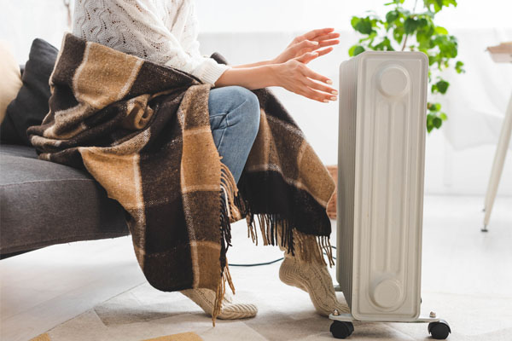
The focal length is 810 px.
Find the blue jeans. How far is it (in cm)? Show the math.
Pixel: (234, 124)
Opposite edges: (232, 86), (236, 182)
Apparent span = √((236 - 232)² + (182 - 86)²) = 96 px
Real span ≈ 21.1 cm
Distance = focal length · real span / apparent span = 810 · 21.1 / 96 = 178.0 cm
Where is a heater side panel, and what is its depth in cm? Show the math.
Pixel: (389, 185)
Opposite edges: (384, 318), (392, 52)
Apparent span = √((392 - 384)² + (318 - 52)²) = 266 px
Real span ≈ 54.3 cm
Distance = focal length · real span / apparent span = 810 · 54.3 / 266 = 165.3 cm
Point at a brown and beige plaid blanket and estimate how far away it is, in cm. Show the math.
Pixel: (178, 164)
Opposite edges: (50, 83), (329, 259)
Apparent span = √((329 - 50)² + (259 - 83)²) = 330 px
Real span ≈ 72.0 cm
Distance = focal length · real span / apparent span = 810 · 72.0 / 330 = 176.7 cm
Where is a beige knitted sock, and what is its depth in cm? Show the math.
Pixel: (311, 274)
Opposite edges: (278, 235), (332, 312)
Apparent span = √((332 - 278)² + (312 - 235)²) = 94 px
Real span ≈ 21.9 cm
Distance = focal length · real span / apparent span = 810 · 21.9 / 94 = 188.7 cm
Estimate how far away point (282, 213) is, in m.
1.870
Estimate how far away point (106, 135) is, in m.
1.783
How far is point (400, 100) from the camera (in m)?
1.643
